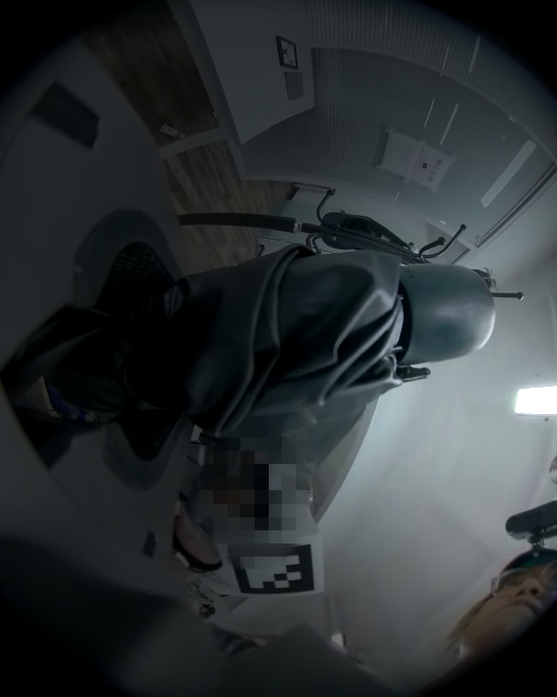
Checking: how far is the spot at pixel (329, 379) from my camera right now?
Approx. 6 cm.

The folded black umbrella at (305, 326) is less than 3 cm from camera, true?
No.

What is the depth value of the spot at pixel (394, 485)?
Approx. 163 cm.

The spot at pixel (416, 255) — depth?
Approx. 37 cm.

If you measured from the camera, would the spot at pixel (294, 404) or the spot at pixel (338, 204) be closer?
The spot at pixel (294, 404).

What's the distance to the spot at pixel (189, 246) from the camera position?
Approx. 113 cm.

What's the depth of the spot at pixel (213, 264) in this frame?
Approx. 149 cm.

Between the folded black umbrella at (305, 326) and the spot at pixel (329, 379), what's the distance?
Approx. 2 cm.

